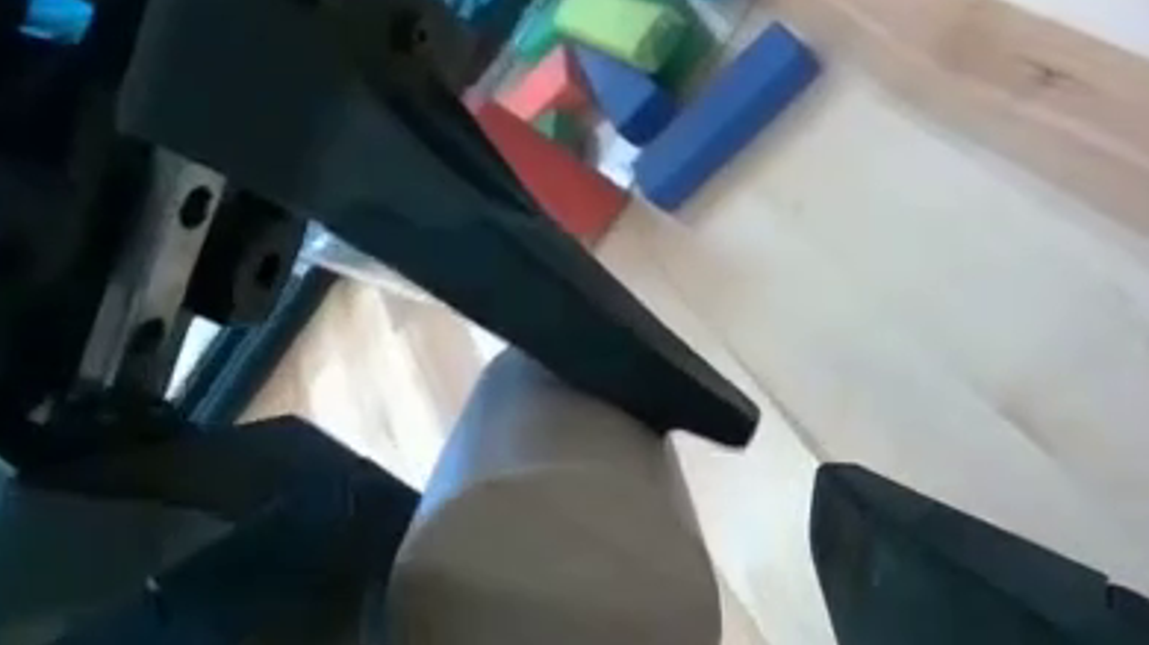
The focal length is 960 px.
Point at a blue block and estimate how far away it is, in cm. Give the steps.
Pixel: (770, 72)
Opposite edges: (647, 195), (799, 43)
Size in pixels = √((799 - 647)² + (195 - 43)²) = 215 px
Physical size ≈ 7.4 cm
Distance = focal length × physical size / size in pixels = 960 × 7.4 / 215 = 33.0 cm
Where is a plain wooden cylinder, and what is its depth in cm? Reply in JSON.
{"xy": [555, 599], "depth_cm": 8.3}
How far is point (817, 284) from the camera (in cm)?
29.8
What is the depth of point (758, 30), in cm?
36.8
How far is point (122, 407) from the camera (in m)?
0.140
